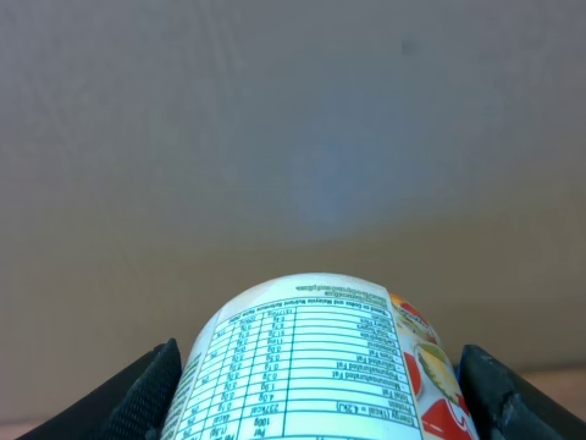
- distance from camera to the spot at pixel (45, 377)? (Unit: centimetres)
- 29.4 centimetres
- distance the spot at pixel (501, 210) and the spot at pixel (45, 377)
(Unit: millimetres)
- 321 millimetres
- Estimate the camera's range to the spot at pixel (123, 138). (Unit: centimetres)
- 19.5 centimetres
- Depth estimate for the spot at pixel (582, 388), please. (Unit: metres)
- 0.229 metres
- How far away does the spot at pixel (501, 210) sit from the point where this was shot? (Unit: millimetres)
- 190 millimetres
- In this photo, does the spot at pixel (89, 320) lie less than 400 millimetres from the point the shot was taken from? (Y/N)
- Y
